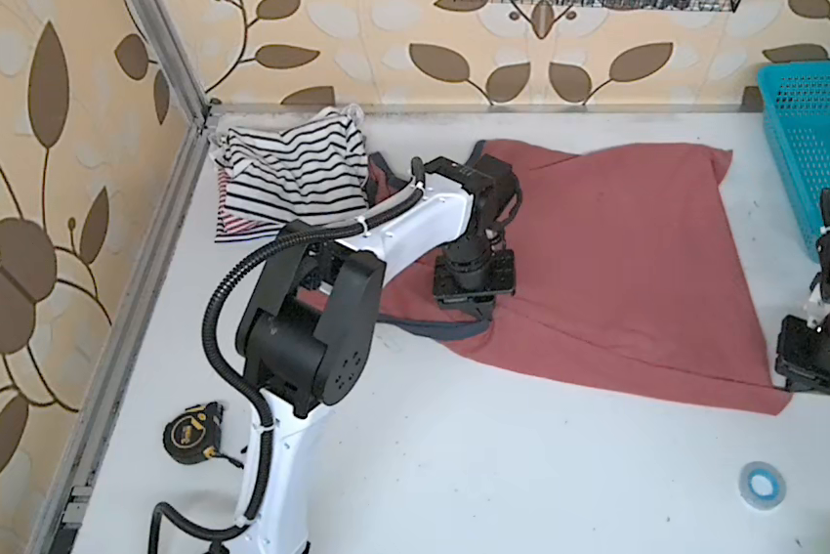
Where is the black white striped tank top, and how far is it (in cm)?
(281, 178), 105.0 cm
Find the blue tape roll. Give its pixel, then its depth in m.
(763, 488), 0.842 m
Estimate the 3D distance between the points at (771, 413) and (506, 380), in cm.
33.3
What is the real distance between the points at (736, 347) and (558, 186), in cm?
35.1
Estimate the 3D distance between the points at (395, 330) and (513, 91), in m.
0.480
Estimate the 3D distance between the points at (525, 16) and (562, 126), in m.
0.206
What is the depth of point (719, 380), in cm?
92.0
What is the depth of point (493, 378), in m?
0.935
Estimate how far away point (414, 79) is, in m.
1.216
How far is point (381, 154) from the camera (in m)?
1.148
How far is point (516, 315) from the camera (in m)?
0.964
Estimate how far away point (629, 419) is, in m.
0.899
